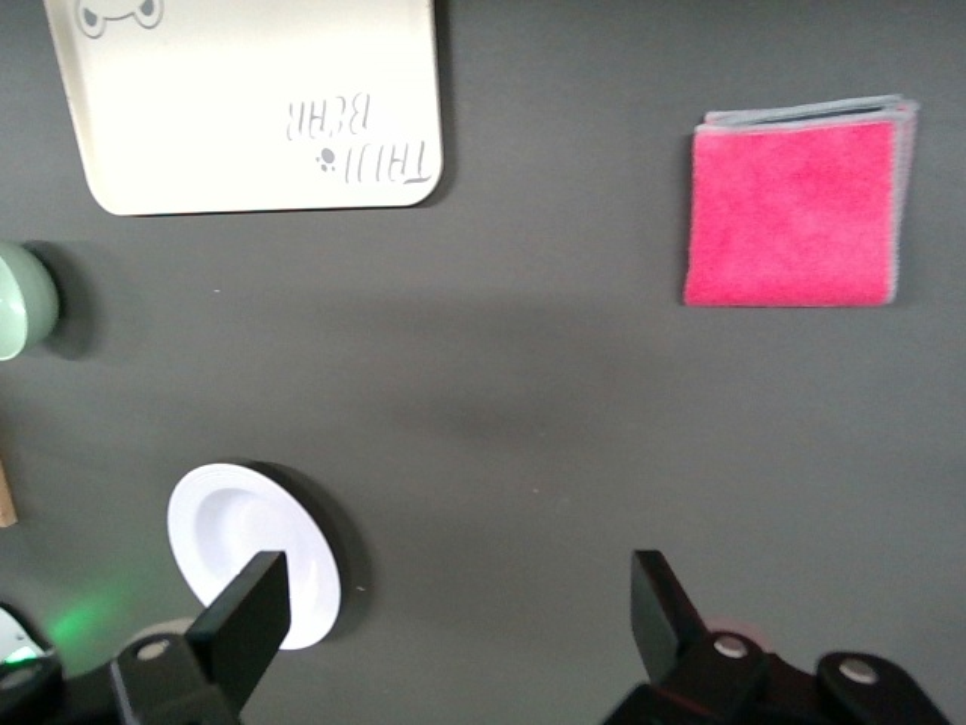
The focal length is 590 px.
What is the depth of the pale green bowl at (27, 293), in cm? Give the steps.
Actual size ≈ 9.9 cm
Opposite edges: (29, 252), (29, 346)
Size in pixels = 346 − 252 = 94 px
Distance = focal length × actual size / size in pixels = 590 × 9.9 / 94 = 62.1 cm
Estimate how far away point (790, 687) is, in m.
0.10
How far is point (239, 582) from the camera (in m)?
0.13
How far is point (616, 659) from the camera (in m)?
0.52
